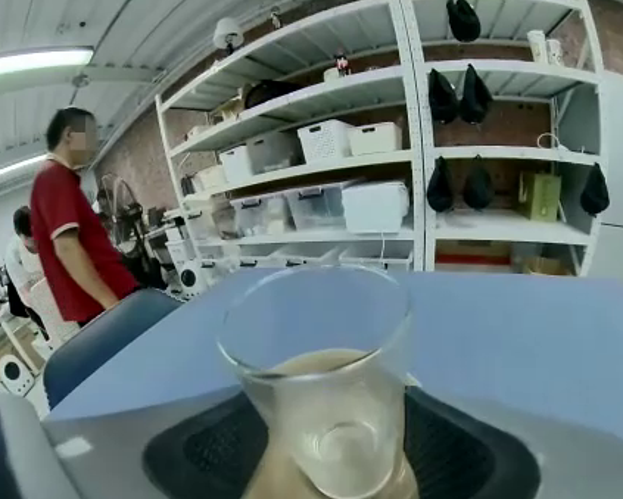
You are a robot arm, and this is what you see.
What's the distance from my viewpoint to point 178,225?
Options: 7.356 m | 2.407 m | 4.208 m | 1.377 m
2.407 m
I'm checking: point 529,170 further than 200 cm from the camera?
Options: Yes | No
No
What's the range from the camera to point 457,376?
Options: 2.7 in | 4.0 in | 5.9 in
5.9 in
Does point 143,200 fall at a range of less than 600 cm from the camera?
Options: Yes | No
Yes
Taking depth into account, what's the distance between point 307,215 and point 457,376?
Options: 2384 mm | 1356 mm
1356 mm
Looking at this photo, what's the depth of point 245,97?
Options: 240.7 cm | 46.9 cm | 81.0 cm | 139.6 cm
139.6 cm
